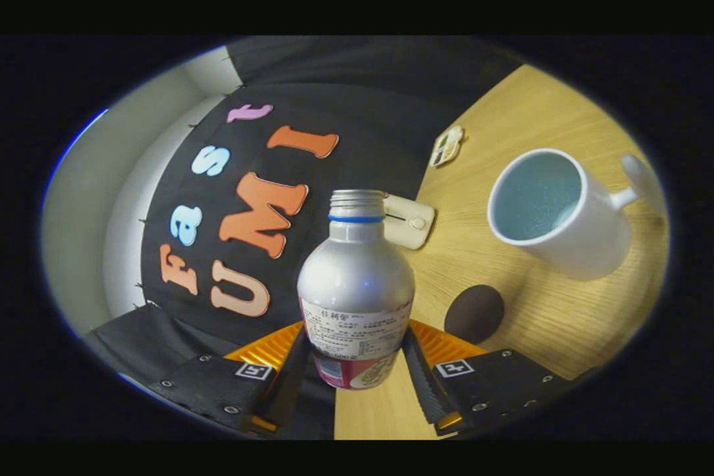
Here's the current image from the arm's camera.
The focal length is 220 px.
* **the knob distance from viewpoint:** 45 cm
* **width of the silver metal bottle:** 6 cm
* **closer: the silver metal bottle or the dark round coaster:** the silver metal bottle
